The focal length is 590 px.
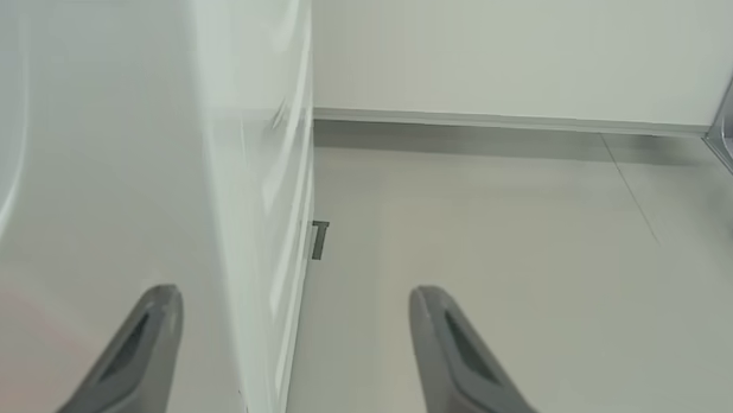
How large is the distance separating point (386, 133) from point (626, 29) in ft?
1.150

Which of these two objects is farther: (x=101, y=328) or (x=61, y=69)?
(x=101, y=328)

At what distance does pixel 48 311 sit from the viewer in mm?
268

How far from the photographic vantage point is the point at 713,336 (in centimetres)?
64.9

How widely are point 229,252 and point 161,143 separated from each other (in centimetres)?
6.2

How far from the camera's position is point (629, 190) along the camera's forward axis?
0.869 metres

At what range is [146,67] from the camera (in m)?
0.196

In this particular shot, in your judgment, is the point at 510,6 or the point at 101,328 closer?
the point at 101,328

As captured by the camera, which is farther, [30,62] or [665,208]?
[665,208]

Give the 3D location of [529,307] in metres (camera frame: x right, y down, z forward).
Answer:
(0.172, 0.111, 0.661)

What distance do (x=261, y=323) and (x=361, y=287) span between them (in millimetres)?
329

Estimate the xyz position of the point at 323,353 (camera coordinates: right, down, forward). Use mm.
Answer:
(-45, 147, 580)

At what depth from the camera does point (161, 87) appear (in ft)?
0.657

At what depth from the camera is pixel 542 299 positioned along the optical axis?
672 mm

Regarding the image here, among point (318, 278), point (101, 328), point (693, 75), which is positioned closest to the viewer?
point (101, 328)

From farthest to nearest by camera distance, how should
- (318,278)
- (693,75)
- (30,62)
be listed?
(693,75), (318,278), (30,62)

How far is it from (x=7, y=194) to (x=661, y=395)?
1.893ft

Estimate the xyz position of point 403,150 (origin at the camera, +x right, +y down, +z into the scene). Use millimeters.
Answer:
(52, -86, 926)

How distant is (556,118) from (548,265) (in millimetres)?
250

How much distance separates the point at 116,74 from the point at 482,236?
61.3cm

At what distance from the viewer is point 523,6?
77.8 centimetres

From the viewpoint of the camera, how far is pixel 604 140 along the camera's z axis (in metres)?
0.983

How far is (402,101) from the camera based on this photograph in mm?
864
